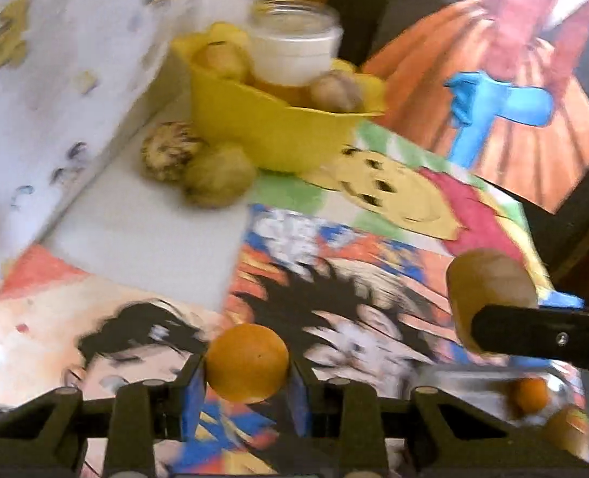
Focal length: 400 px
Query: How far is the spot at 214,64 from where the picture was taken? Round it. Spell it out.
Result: thirty-three centimetres
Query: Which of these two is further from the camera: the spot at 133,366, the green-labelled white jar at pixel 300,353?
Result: not in view
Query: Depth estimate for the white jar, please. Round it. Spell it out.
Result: thirty centimetres
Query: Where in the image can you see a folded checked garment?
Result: not in this picture
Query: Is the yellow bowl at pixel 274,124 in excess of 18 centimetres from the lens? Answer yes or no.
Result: yes
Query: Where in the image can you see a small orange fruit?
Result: 246,362
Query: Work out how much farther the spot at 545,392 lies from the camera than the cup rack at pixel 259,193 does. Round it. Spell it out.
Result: not found
